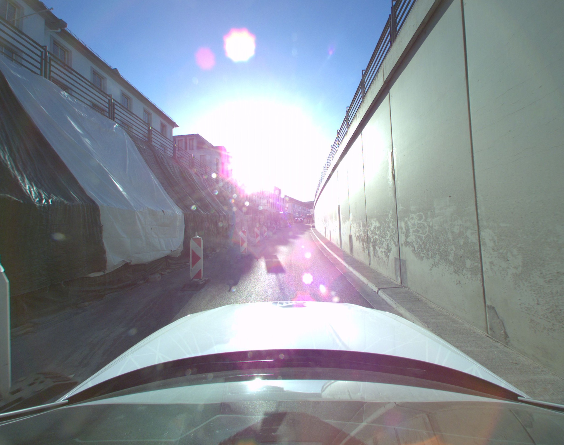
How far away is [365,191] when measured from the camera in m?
6.56

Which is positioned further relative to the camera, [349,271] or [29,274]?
[349,271]

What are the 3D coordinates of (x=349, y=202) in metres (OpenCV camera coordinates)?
(2.55, -0.73, 8.38)

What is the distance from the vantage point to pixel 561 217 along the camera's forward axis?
5.94 feet

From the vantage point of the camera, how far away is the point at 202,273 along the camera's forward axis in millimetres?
5238

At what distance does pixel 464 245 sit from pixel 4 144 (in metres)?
7.20

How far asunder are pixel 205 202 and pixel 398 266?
9.35 m

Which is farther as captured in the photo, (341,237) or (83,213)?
(341,237)

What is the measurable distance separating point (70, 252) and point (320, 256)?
7498 millimetres

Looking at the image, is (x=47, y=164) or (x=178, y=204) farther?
(x=178, y=204)

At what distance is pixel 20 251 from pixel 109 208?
68.2 inches

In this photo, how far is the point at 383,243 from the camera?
5379 mm

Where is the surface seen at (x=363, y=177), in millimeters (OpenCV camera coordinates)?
(2455, -1377, 6713)

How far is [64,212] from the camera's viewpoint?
366cm

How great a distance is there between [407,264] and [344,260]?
3.25 metres

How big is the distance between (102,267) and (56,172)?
197 cm

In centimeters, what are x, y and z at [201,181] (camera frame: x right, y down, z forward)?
(-520, -238, 1298)

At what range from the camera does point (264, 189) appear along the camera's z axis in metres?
75.2

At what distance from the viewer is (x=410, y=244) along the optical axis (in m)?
4.18

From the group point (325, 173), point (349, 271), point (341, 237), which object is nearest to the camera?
point (349, 271)

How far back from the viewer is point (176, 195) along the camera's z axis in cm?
852

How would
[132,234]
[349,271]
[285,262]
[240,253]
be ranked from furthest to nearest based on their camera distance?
[240,253] > [285,262] > [349,271] > [132,234]

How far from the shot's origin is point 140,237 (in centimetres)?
532
